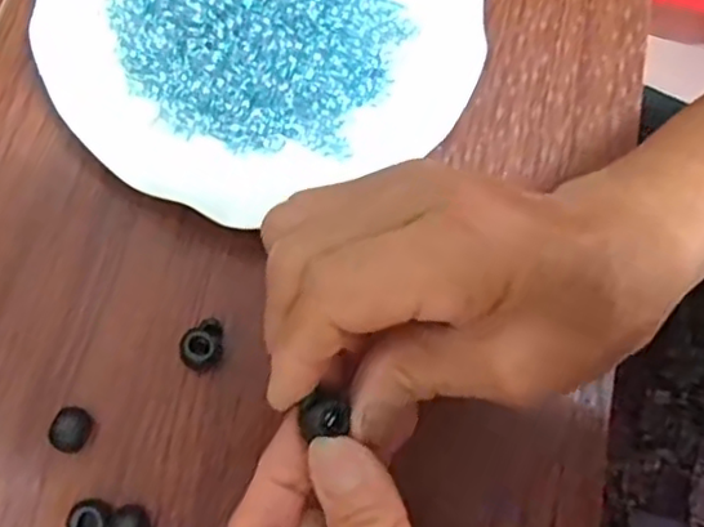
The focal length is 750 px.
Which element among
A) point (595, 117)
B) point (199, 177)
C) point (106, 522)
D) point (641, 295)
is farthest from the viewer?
point (595, 117)

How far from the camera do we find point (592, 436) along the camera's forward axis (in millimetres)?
298

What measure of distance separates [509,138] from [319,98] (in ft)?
0.287

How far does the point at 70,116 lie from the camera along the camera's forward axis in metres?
0.284

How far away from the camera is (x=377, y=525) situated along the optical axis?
8.20 inches

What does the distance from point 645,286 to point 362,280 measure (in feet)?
0.262

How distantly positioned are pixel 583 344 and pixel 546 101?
16.5 cm

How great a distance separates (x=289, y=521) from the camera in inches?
8.86

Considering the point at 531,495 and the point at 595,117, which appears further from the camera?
the point at 595,117

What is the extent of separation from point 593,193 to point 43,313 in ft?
0.665

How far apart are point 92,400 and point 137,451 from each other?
0.026 m

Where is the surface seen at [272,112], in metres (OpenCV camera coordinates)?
(-0.032, -0.061, 0.294)

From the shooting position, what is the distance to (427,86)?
0.306 meters

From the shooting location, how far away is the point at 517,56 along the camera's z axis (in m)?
0.342

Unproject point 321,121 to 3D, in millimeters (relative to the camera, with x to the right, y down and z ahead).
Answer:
(-12, -58, 299)

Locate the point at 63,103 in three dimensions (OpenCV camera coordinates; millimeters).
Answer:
(-115, -64, 285)

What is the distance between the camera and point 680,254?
0.732 feet

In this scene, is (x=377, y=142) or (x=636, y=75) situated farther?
(x=636, y=75)

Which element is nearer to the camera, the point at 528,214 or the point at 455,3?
the point at 528,214

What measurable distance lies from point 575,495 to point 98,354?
18.6 cm

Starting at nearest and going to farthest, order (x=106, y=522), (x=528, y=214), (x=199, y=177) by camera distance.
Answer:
1. (x=528, y=214)
2. (x=106, y=522)
3. (x=199, y=177)

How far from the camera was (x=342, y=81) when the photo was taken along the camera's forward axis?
0.306 meters

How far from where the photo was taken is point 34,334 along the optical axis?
281mm
